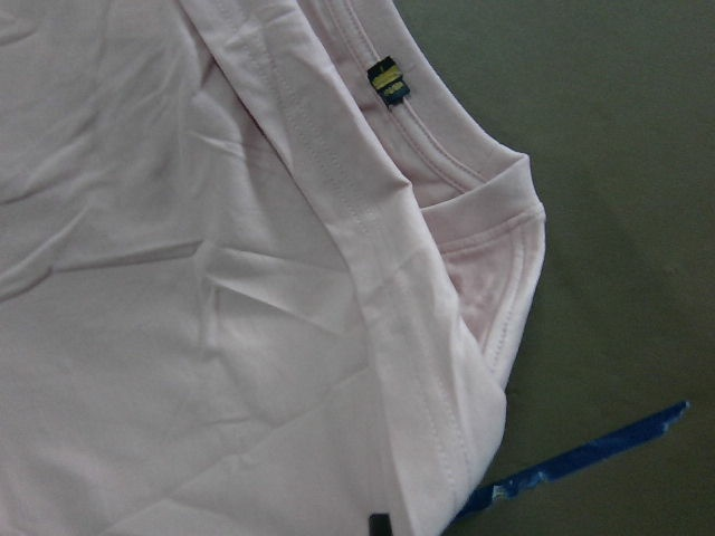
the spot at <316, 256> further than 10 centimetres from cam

yes

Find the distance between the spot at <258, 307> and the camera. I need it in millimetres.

262 millimetres

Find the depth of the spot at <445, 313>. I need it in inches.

8.5 inches

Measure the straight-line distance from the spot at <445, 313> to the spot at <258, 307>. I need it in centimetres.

9.9 centimetres

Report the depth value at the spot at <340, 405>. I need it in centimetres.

25.0 centimetres

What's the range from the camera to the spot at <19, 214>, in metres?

0.273 metres

